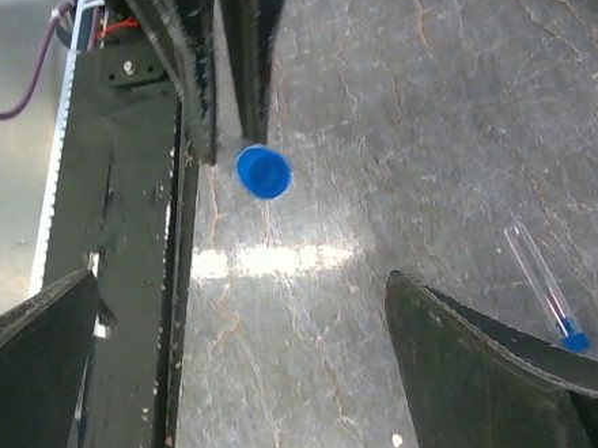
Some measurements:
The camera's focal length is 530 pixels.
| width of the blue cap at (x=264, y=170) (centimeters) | 1.4 |
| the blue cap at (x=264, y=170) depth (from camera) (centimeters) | 13.4 |
